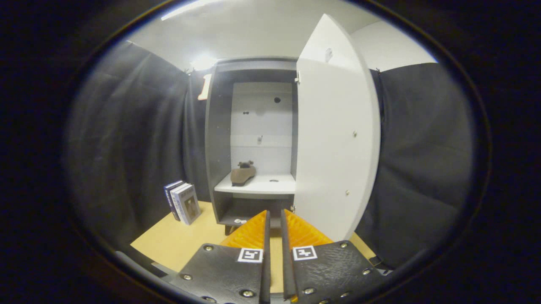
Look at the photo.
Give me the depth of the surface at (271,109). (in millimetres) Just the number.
741
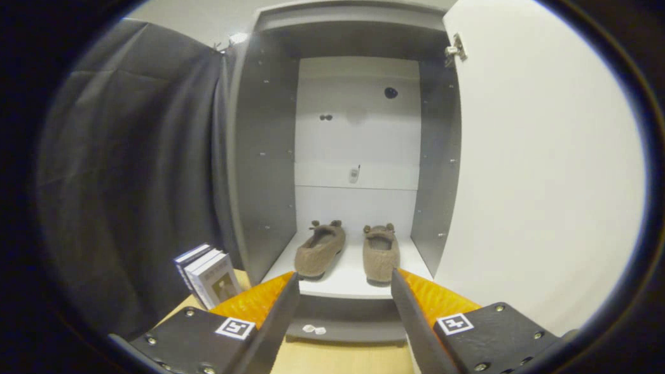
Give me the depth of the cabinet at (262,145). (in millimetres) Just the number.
383
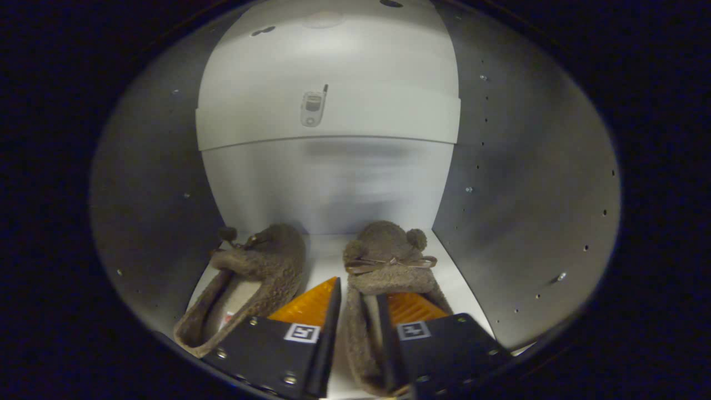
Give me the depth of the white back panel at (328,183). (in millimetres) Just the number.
228
